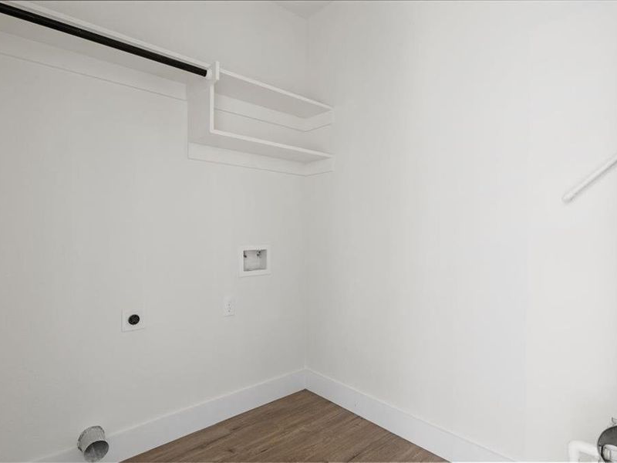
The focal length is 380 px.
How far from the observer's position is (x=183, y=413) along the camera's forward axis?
1849mm

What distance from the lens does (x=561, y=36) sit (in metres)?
1.40

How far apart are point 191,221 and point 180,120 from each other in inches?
19.9

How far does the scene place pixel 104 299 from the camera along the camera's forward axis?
1607 mm

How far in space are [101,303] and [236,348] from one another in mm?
771

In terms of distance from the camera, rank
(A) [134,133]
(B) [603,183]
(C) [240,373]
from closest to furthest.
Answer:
(B) [603,183] → (A) [134,133] → (C) [240,373]

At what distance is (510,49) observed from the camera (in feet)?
5.03

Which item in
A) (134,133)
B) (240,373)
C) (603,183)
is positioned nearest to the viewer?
(603,183)

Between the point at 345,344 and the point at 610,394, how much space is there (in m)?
1.20

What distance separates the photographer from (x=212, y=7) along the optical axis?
6.42ft

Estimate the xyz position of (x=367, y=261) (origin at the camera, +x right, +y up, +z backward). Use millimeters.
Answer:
(322, -168, -2081)

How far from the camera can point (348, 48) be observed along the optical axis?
2.18 meters

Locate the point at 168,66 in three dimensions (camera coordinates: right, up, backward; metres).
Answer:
(-0.62, 0.72, -1.63)

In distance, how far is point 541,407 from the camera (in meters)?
1.45

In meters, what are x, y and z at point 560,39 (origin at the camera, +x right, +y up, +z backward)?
(0.92, 0.70, -1.41)

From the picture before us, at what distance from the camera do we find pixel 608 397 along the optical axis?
130 cm

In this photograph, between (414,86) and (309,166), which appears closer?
(414,86)

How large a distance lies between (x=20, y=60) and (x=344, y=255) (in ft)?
5.69

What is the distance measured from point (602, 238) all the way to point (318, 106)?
4.94 feet

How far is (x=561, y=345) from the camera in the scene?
4.61 ft

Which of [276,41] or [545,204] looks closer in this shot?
[545,204]

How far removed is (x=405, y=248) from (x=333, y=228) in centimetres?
51

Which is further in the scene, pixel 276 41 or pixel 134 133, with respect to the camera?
pixel 276 41
